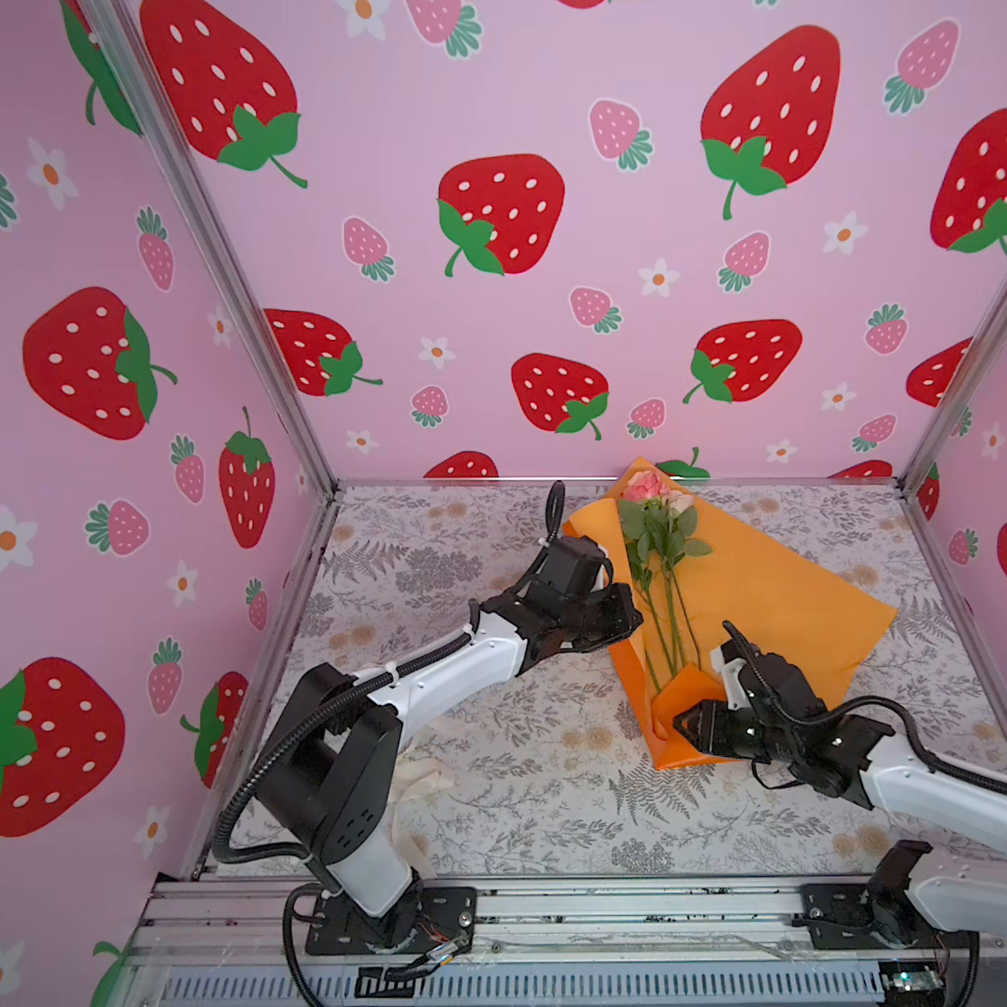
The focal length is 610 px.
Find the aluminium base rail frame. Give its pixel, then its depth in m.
(199, 942), 0.745 m
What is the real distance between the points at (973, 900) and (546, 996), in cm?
47.1
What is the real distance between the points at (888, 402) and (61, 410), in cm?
121.8
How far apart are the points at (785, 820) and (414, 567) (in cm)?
72.4
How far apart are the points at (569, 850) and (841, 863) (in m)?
0.355
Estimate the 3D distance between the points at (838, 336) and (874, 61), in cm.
38.5
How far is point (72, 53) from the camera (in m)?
0.663
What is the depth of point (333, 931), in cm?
74.1
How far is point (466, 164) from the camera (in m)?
0.837
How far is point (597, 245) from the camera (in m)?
0.922
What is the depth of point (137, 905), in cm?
76.3
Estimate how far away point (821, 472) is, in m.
1.291
